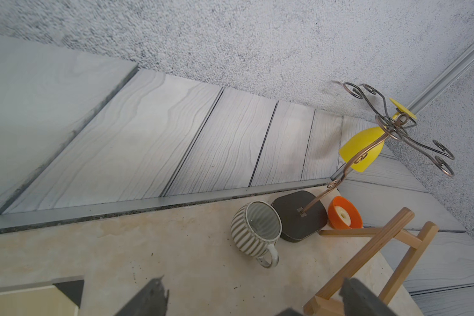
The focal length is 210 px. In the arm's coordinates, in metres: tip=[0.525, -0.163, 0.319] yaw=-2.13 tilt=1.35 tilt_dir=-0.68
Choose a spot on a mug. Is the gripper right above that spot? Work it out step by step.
Mug: at (256, 223)
Spot straight below the gripper: below the image
Error right in the image ≈ 0.146 m
Error up in the image ≈ 0.216 m
Image right, in the arm's axes = (cos(yaw), sin(yaw)) = (cos(-2.13), sin(-2.13)) = (-0.531, -0.848)
Image up, in the arm's axes = (-sin(yaw), cos(yaw)) = (0.848, -0.531)
Move = error right × image right + error up × image up = 0.146 × (-0.531, -0.848) + 0.216 × (0.848, -0.531) = (0.106, -0.239) m
New position = tip + move = (0.525, -0.163) + (0.106, -0.239) = (0.631, -0.402) m
Length of the move = √(0.106² + (-0.239)²) = 0.261 m
Lined up (within 0.02 m)? 0.261 ≥ 0.02, so no
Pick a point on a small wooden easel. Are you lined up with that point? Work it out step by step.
Small wooden easel: at (322, 307)
Spot straight below the gripper: below the image
Error right in the image ≈ 0.281 m
Error up in the image ≈ 0.093 m
Image right, in the arm's axes = (cos(yaw), sin(yaw)) = (cos(-2.13), sin(-2.13)) = (-0.531, -0.848)
Image up, in the arm's axes = (-sin(yaw), cos(yaw)) = (0.848, -0.531)
Move = error right × image right + error up × image up = 0.281 × (-0.531, -0.848) + 0.093 × (0.848, -0.531) = (-0.070, -0.288) m
New position = tip + move = (0.525, -0.163) + (-0.070, -0.288) = (0.455, -0.451) m
Length of the move = √((-0.070)² + (-0.288)²) = 0.296 m
Lined up (within 0.02 m)? 0.296 ≥ 0.02, so no
